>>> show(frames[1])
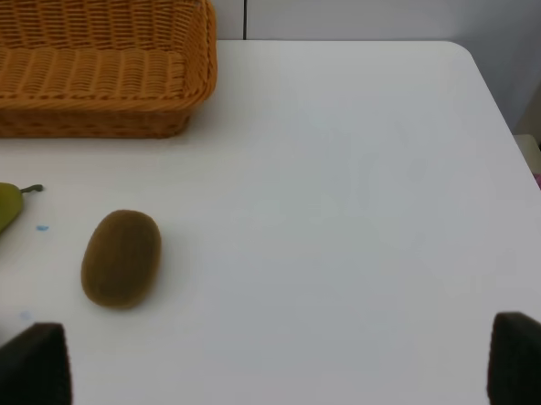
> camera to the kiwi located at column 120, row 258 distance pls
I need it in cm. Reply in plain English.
Roughly 41.2 cm from the viewpoint.
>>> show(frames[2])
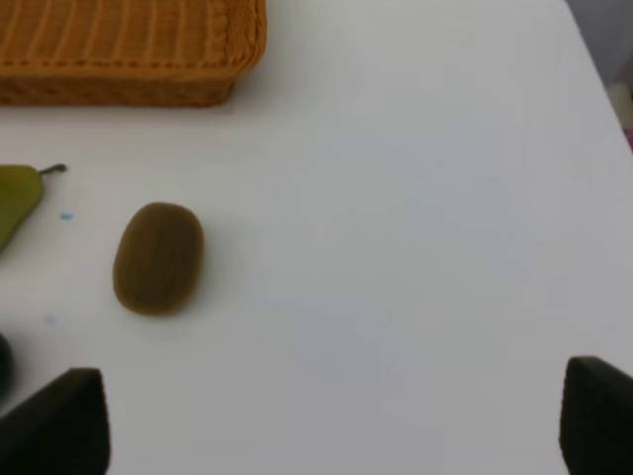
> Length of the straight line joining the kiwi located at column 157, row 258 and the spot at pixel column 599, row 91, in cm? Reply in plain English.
Roughly 42.4 cm in a straight line.
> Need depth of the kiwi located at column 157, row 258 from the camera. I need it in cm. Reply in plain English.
Looks like 39.1 cm.
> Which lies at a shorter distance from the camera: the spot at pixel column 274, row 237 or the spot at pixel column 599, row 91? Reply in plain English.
The spot at pixel column 274, row 237 is closer.
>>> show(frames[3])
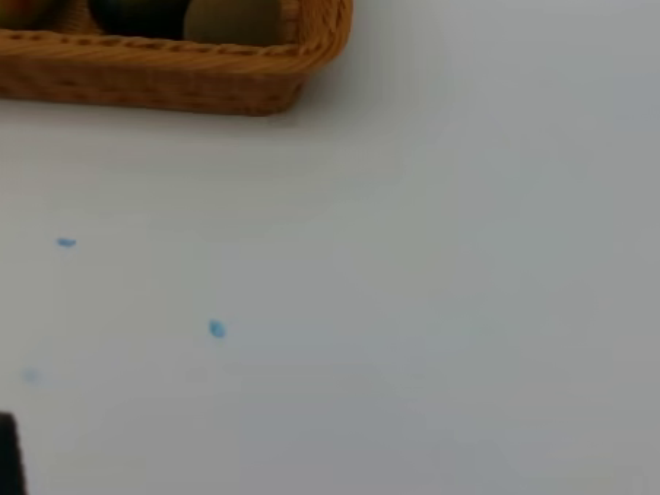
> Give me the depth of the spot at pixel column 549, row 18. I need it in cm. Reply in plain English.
Somewhere near 68.6 cm.
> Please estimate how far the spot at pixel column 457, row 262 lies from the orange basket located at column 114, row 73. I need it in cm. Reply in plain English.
23.9 cm
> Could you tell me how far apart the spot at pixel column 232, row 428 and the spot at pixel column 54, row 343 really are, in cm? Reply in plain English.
They're about 10.7 cm apart.
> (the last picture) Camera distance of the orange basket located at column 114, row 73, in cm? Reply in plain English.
Somewhere near 54.1 cm.
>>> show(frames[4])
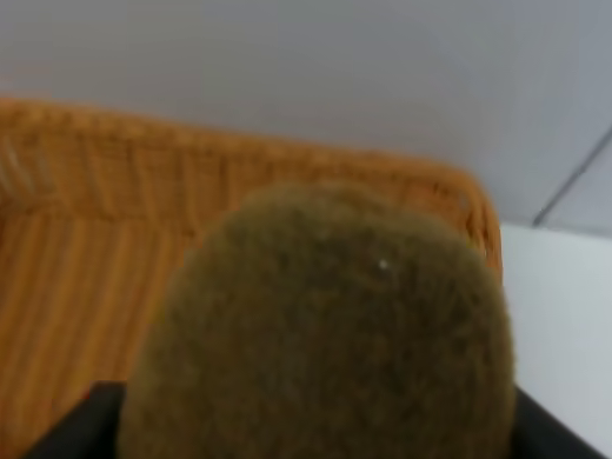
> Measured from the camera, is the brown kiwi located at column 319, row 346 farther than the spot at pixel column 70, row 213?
nope
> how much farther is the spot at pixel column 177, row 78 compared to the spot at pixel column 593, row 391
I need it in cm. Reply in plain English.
Depth difference is 27.0 cm.
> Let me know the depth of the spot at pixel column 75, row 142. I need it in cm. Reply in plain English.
Approximately 37.9 cm.
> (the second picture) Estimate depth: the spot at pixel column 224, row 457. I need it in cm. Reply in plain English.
35.9 cm.
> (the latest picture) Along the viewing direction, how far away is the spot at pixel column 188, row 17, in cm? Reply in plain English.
About 34.0 cm from the camera.
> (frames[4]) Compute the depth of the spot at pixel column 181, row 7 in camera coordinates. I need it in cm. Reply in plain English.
The camera is 33.6 cm from the spot at pixel column 181, row 7.
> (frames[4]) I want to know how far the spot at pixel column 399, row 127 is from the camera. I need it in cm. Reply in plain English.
About 38.2 cm from the camera.
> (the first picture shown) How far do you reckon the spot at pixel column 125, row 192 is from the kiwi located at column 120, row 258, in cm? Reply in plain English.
Roughly 11.0 cm.
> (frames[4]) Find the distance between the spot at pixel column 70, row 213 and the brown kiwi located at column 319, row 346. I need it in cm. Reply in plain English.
About 33.7 cm apart.
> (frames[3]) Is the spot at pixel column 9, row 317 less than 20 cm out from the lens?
nope
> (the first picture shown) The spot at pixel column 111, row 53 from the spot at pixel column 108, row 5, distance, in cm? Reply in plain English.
Close to 5.3 cm.
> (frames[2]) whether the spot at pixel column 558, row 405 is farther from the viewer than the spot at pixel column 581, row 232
nope
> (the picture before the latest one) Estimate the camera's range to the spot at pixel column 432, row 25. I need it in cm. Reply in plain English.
It's 67.3 cm away.
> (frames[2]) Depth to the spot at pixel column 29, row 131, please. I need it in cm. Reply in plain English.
It's about 49.5 cm away.
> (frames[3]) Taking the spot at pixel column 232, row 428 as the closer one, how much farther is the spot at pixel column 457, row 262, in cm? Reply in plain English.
The gap is 7.9 cm.
